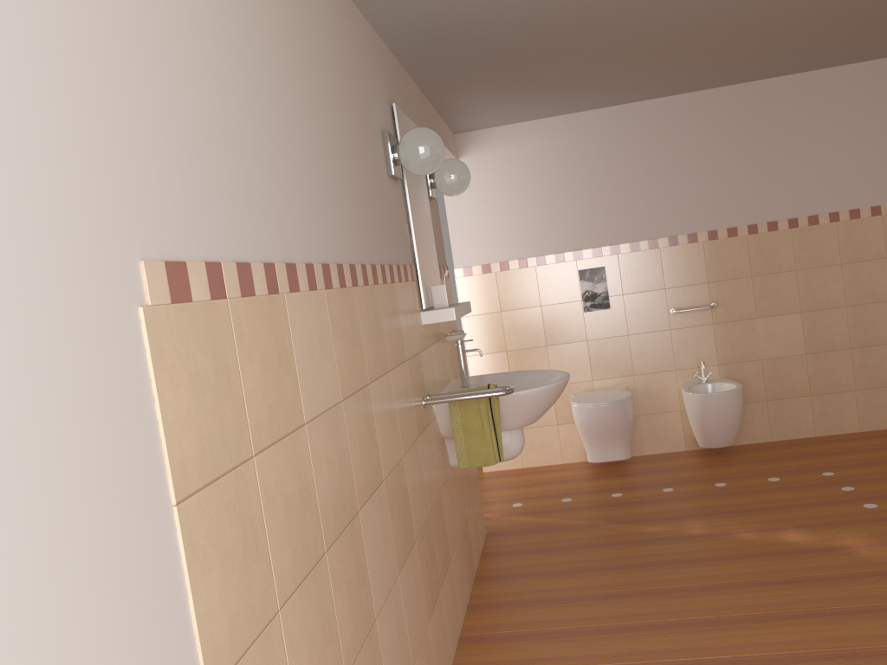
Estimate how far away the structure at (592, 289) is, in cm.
500.9
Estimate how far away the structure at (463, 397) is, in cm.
281.8
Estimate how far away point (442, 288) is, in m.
3.070
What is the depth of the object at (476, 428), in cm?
288.2
